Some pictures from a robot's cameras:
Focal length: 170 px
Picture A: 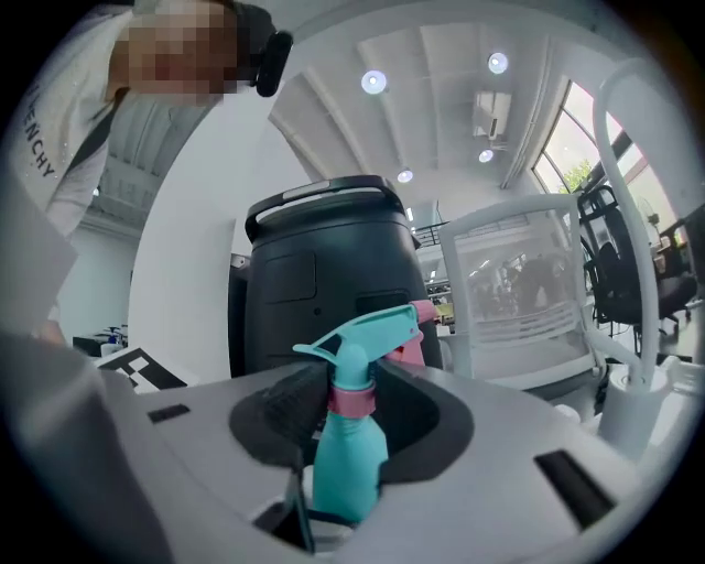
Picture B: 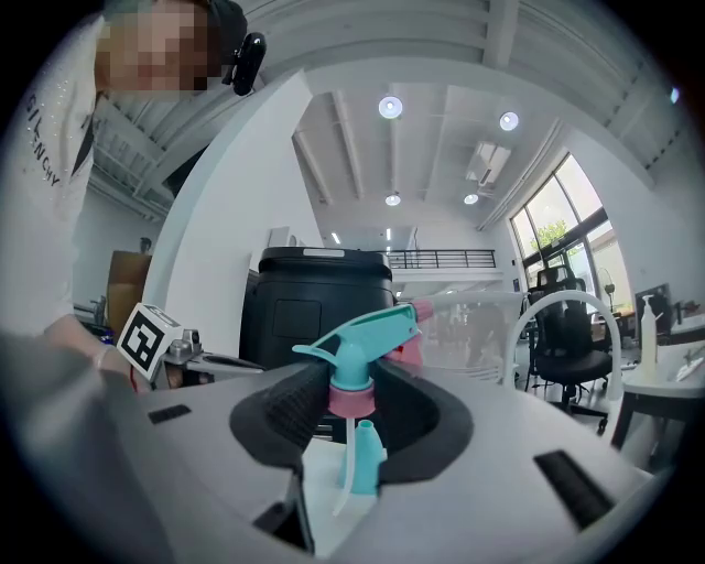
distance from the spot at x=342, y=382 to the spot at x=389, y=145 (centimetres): 543.6
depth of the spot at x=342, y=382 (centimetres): 9.4
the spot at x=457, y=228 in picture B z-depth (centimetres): 539.4
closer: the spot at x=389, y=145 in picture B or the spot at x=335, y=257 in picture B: spot at x=335, y=257 in picture B
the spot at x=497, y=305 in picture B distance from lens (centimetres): 49.4
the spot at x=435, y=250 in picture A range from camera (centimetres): 508.4
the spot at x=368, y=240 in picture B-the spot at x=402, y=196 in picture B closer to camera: spot at x=402, y=196 in picture B
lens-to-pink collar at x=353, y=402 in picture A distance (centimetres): 9.1
